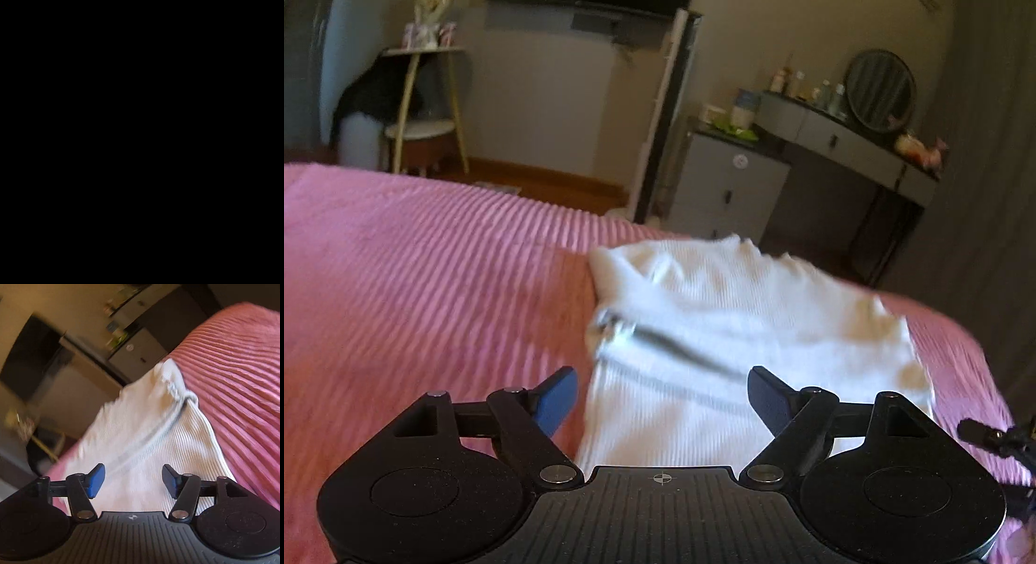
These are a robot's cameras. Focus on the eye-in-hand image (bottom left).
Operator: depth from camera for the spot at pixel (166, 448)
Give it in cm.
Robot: ~23.7 centimetres
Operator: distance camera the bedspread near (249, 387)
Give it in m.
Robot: ~0.178 metres
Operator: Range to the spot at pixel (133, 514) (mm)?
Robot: ~56 millimetres
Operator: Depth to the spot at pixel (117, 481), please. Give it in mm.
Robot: ~275 millimetres
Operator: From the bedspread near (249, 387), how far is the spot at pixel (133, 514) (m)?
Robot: ~0.212 metres
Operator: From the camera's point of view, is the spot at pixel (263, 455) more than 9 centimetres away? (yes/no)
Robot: Yes
